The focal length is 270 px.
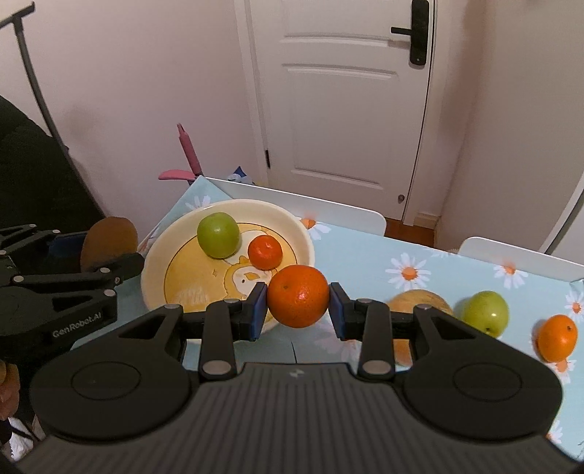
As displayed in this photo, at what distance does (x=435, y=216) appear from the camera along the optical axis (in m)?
1.29

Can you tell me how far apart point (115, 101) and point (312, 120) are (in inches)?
33.80

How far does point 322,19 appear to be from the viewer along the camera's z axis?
0.85 meters

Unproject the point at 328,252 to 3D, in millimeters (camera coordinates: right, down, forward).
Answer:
(40, 35, 332)

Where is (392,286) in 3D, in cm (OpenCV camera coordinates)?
(11.0, 7.1, 29.0)

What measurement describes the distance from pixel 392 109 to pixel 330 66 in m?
0.31

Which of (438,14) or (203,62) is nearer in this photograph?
(438,14)

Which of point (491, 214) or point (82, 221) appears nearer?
point (82, 221)

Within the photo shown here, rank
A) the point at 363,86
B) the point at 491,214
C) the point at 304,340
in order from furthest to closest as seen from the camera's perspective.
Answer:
the point at 363,86, the point at 491,214, the point at 304,340

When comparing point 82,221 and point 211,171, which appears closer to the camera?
point 82,221

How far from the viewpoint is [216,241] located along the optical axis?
304mm

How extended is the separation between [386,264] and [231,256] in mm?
188

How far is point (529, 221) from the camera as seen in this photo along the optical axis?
0.37 m

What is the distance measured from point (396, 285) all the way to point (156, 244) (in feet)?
0.96

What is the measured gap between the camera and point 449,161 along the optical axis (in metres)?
1.06

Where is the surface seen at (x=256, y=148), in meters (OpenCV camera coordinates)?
(-0.214, -0.409, 1.422)

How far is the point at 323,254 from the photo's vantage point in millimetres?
330

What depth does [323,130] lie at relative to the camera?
1218mm

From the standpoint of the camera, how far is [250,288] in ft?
0.97

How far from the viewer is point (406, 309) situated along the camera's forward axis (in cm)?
20.6

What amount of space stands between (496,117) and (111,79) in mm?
1106

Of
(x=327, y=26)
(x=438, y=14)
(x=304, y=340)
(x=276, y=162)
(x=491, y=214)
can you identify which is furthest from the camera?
(x=276, y=162)

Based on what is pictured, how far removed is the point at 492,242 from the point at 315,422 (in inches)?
13.24
